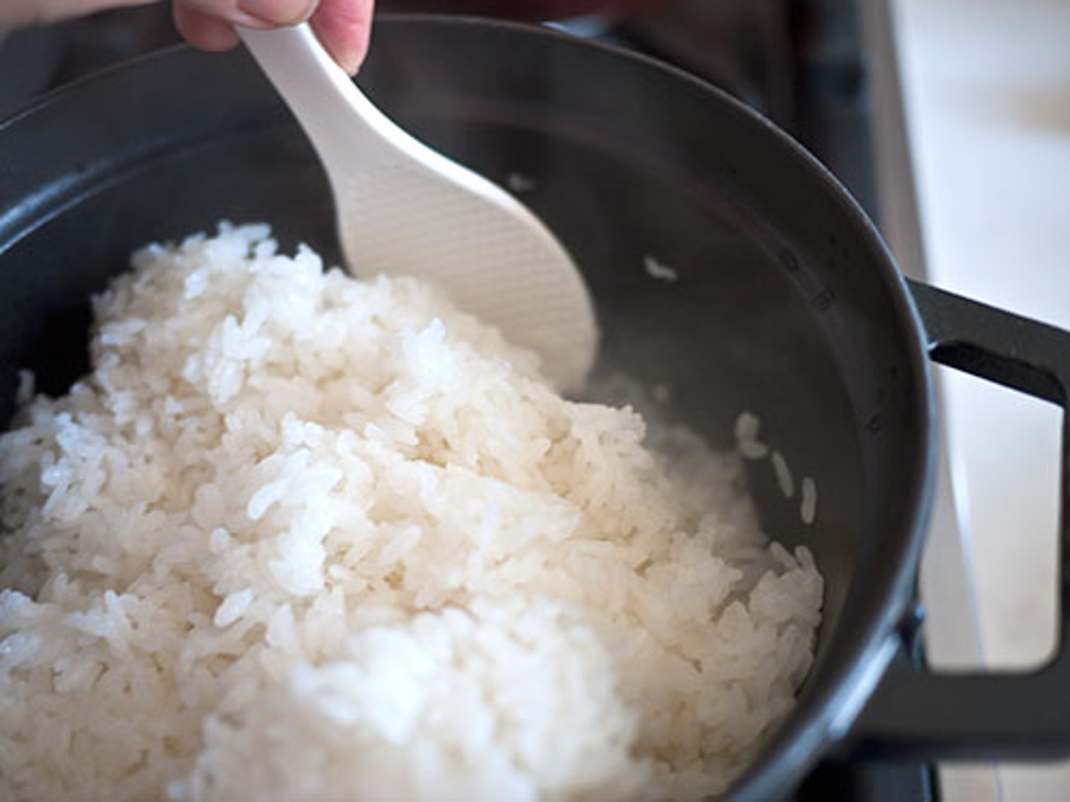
Q1. distance camera the white rice paddle at (x=431, y=212)
(in cm) Round it.
A1. Maybe 42cm.

